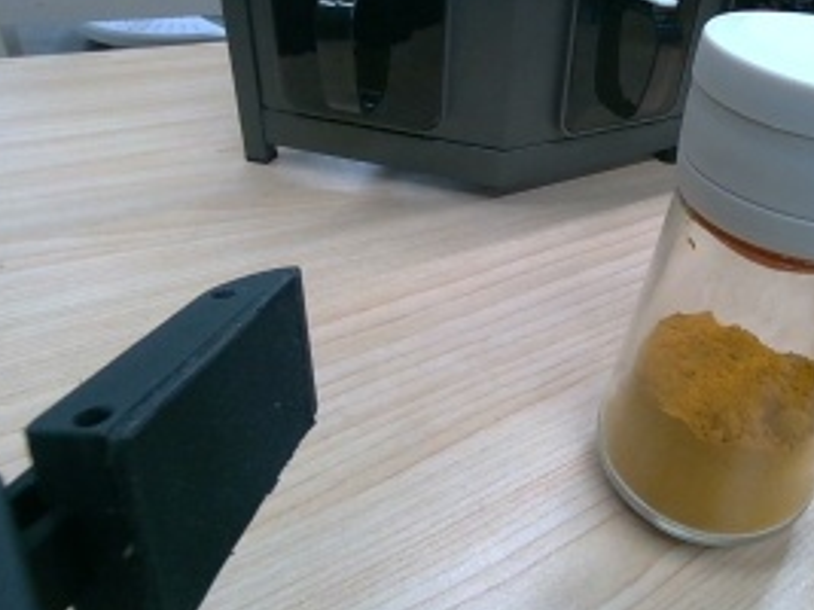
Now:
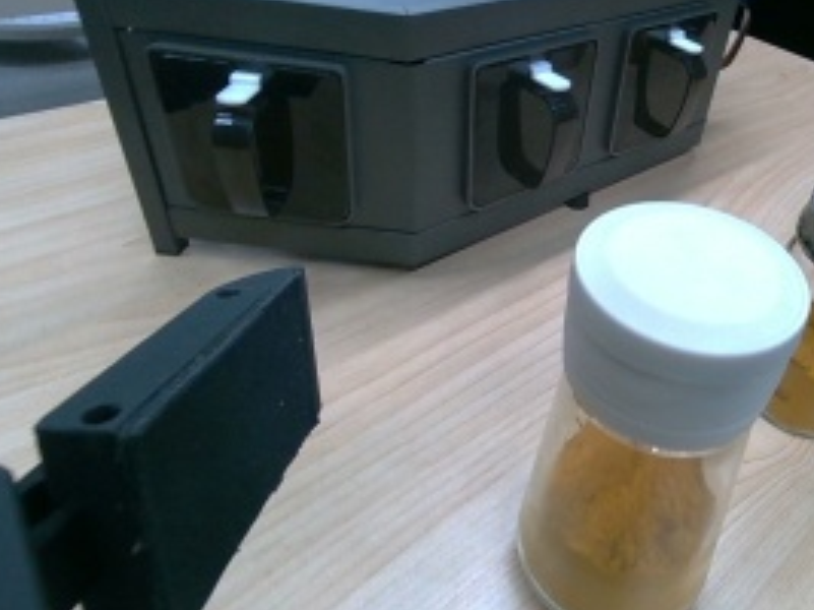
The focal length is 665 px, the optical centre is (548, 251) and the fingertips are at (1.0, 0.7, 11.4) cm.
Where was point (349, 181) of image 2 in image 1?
[443, 84]
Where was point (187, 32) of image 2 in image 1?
out of view
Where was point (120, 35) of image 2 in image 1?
out of view
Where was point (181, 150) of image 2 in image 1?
[283, 44]
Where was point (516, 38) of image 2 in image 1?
out of view
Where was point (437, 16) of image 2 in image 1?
out of view
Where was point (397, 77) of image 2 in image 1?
out of view
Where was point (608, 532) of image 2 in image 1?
[709, 404]
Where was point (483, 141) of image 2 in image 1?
[581, 58]
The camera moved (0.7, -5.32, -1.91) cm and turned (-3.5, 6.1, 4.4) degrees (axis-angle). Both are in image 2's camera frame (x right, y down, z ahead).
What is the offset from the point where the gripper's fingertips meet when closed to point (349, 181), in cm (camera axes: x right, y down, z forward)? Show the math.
Match in image 1: (443, 84)
Lens distortion: small
Without the rotation = (443, 84) rotated by (3.5, -6.1, -4.4) degrees = (352, 47)
Disparity in y = 47 - 181 = -134 px
Pixels from centre = 47 - 251 = -204 px
Depth = (focal length * move down - pixels from centre * move ahead) / disparity = (665 * (-5.32) - (-204) * (-1.91)) / (-134) = (-3537.8 - 389.64) / (-134) = -3927.44 / (-134) = 29.3 cm
Right of the camera = (x - centre x) * depth / focal length = (349 - 548) * 29.3 / 665 = -8.8 cm
Down from the camera = (y - centre y) * depth / focal length = (181 - 251) * 29.3 / 665 = -3.1 cm
Offset = (right, down, depth) - fingertips = (-8.8, -3.1, 29.3) - (1.0, 0.7, 11.4) = (-9.8, -3.8, 17.9) cm
Would closing now pinch that exact spot? no
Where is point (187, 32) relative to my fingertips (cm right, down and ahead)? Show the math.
Match in image 1: out of view, so can't triangulate
Depth ~ 26.6 cm
Right of the camera ~ -14.6 cm
Down from the camera ~ -8.9 cm
Offset = (right, down, depth) - fingertips = (-14.6, -8.9, 26.6) - (1.0, 0.7, 11.4) = (-15.6, -9.6, 15.2) cm
Would closing now pinch that exact spot? no
